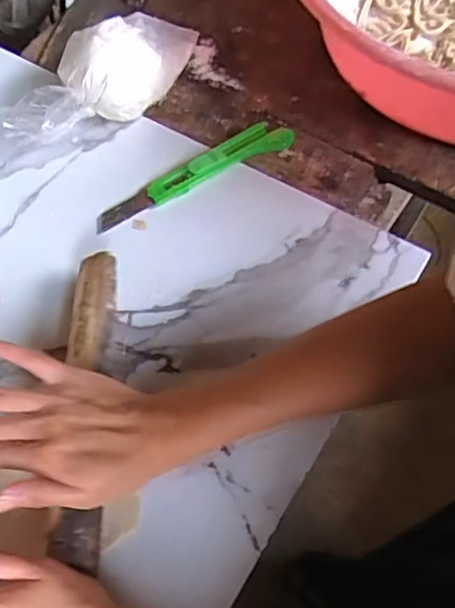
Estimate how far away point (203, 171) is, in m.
0.515
